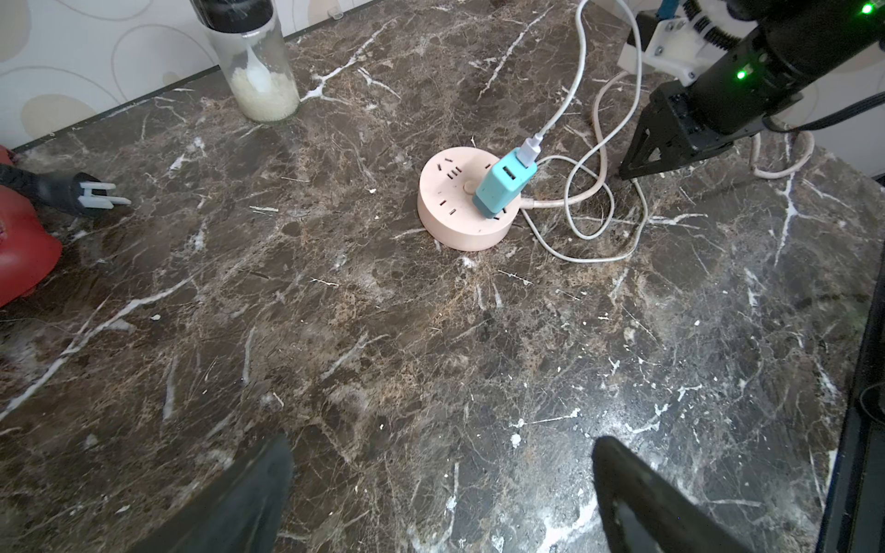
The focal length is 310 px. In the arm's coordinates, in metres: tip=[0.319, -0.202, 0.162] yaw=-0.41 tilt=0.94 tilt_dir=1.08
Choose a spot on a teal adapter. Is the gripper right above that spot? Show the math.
Teal adapter: pixel (501, 185)
Where the gripper would land: (417, 444)
Error right in the image: about 0.059 m
Error up in the image: about 0.172 m
Image right, in the arm's axes = (cos(yaw), sin(yaw)) = (cos(-0.41), sin(-0.41)) = (0.917, -0.399)
Image up, in the arm's axes = (-sin(yaw), cos(yaw)) = (0.399, 0.917)
Move = error right * image right + error up * image up = 0.059 * (0.917, -0.399) + 0.172 * (0.399, 0.917) = (0.123, 0.134) m
Target = tip + move = (0.319, -0.202) + (0.123, 0.134) = (0.442, -0.068) m
Length of the move = sqrt(0.123^2 + 0.134^2) = 0.182 m
Lined up (within 0.02 m)? 0.182 >= 0.02, so no
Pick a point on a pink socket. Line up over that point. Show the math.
Pink socket: pixel (445, 215)
Where the gripper would land: (417, 444)
Error right in the image: about 0.021 m
Error up in the image: about 0.176 m
Image right, in the arm's axes = (cos(yaw), sin(yaw)) = (cos(-0.41), sin(-0.41)) = (0.917, -0.399)
Image up, in the arm's axes = (-sin(yaw), cos(yaw)) = (0.399, 0.917)
Move = error right * image right + error up * image up = 0.021 * (0.917, -0.399) + 0.176 * (0.399, 0.917) = (0.089, 0.153) m
Target = tip + move = (0.319, -0.202) + (0.089, 0.153) = (0.408, -0.049) m
Length of the move = sqrt(0.089^2 + 0.153^2) = 0.177 m
Lined up before the move (within 0.02 m)? 0.177 >= 0.02, so no
